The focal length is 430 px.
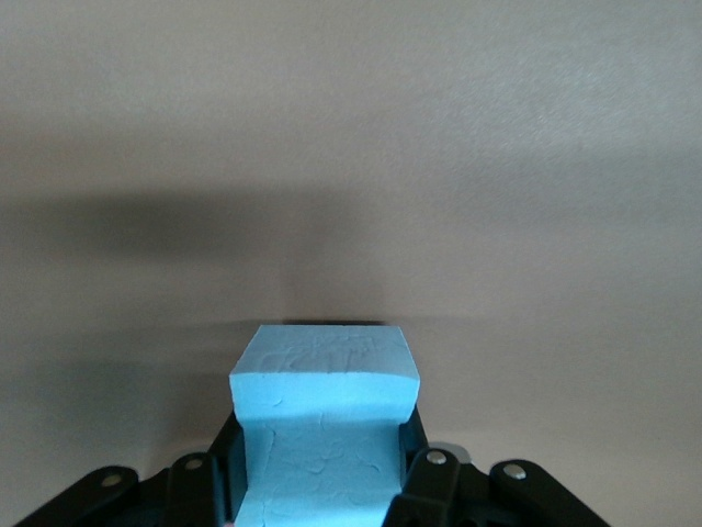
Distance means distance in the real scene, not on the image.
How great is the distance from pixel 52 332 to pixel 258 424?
138mm

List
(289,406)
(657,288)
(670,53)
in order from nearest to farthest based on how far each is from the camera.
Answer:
(289,406), (670,53), (657,288)

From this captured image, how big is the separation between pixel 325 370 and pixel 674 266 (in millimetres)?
169

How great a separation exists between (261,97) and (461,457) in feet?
0.651

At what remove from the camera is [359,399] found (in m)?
0.132

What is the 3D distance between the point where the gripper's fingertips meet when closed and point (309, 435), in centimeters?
3.1

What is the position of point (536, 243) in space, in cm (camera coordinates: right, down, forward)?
(8.3, -1.0, 19.1)

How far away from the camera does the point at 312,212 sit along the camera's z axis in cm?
19.0

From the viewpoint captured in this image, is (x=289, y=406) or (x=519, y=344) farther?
(x=519, y=344)

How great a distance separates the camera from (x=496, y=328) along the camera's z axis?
20.1cm

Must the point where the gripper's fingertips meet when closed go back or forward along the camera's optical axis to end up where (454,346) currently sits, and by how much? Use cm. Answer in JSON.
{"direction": "forward", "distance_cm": 4.0}

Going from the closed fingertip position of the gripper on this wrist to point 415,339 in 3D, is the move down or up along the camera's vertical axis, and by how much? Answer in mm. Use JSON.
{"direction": "up", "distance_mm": 24}

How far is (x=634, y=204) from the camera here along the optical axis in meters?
0.186

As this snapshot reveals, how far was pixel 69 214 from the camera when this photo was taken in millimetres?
192

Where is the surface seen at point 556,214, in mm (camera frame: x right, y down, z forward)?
(90, -23, 188)

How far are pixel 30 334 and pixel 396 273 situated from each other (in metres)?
0.181

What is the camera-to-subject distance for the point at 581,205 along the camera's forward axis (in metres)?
0.187

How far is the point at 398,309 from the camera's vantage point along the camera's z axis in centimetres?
19.9

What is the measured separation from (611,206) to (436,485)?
0.492 feet

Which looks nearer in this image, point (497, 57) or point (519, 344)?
point (497, 57)

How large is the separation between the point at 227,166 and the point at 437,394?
0.480ft

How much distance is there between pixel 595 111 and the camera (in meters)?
0.178

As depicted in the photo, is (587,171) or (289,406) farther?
(587,171)

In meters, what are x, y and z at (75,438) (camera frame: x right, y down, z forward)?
(-0.145, 0.090, 0.218)

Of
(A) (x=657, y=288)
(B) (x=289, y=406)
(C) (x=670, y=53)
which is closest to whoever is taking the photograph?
(B) (x=289, y=406)

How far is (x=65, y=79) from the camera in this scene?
0.180 meters

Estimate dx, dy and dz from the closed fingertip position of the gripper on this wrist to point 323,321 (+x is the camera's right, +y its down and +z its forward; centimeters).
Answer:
(-0.4, -3.3, 3.6)
